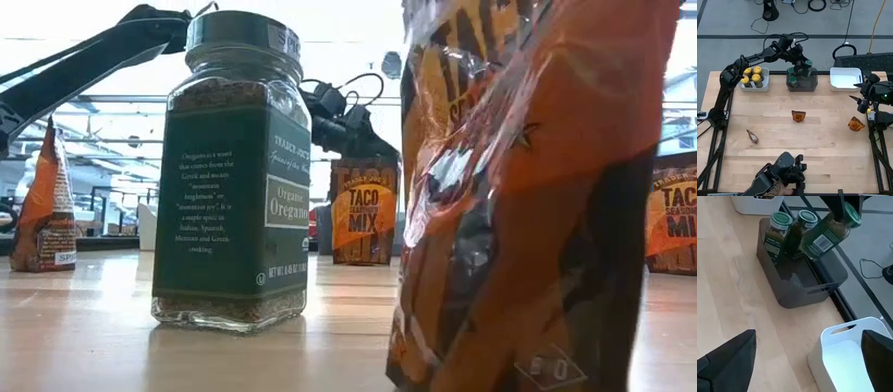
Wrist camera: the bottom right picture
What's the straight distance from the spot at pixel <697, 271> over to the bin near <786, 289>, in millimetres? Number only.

184

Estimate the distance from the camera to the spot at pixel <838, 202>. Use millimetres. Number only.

334

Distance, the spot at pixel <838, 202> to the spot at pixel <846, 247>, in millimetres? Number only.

1961

